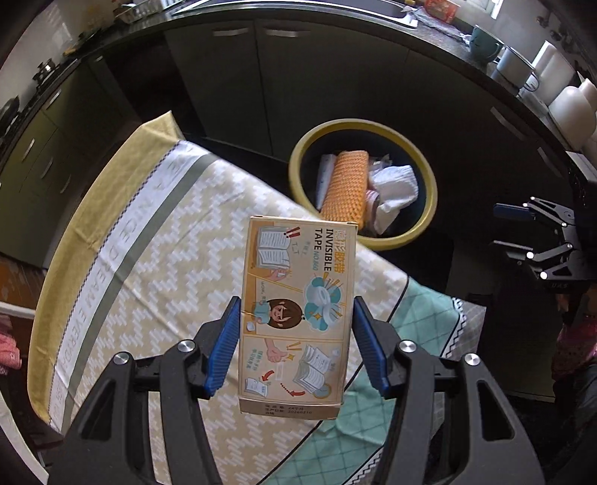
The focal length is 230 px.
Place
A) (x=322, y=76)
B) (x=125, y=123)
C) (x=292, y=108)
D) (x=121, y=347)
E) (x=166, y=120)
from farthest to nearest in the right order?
(x=125, y=123)
(x=292, y=108)
(x=322, y=76)
(x=166, y=120)
(x=121, y=347)

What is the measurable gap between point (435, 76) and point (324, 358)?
23.37 inches

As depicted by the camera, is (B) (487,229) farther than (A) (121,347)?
Yes

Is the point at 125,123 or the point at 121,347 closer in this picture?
the point at 121,347

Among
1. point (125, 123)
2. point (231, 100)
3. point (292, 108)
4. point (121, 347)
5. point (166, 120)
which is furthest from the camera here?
point (125, 123)

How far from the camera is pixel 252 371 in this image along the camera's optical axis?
102 millimetres

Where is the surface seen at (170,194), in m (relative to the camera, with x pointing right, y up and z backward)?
(-0.162, 0.062, -0.258)

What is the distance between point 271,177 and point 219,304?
2.860 ft

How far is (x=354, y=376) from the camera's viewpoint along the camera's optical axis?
0.644 ft

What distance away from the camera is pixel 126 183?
255 millimetres

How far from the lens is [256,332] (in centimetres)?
10.7

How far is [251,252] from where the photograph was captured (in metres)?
0.114

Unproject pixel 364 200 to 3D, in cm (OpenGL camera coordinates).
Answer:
(9.7, 6.1, -32.8)

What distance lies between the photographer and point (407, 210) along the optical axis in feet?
1.177

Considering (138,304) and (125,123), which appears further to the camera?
(125,123)

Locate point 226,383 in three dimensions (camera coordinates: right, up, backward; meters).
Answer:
(-0.072, -0.142, -0.193)

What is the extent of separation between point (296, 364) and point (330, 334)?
0.023m

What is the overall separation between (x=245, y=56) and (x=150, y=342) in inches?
29.69

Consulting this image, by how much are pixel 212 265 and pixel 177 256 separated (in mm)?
45

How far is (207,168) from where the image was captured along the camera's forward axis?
268mm

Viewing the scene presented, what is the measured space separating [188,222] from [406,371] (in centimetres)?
25.4

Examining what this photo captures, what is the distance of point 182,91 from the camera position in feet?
2.498

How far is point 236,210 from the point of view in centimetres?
25.0
